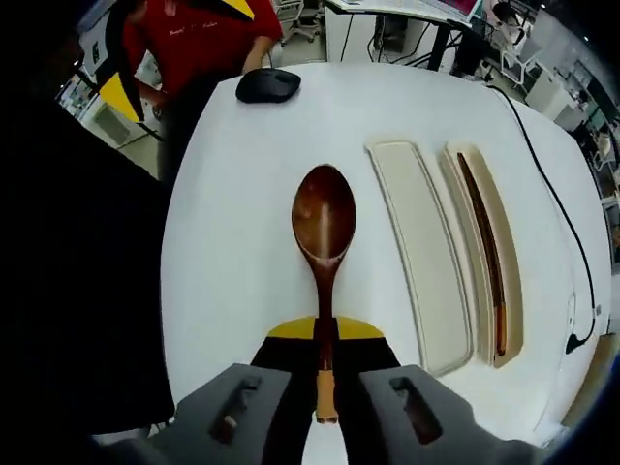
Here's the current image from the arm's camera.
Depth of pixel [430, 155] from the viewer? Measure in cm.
approximately 20 cm
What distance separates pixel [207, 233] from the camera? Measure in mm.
approximately 182 mm
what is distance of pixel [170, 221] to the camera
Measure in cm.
approximately 19 cm
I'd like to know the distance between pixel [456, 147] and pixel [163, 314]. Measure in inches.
approximately 15 in
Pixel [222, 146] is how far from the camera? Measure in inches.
approximately 9 in
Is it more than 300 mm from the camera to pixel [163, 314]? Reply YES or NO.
NO
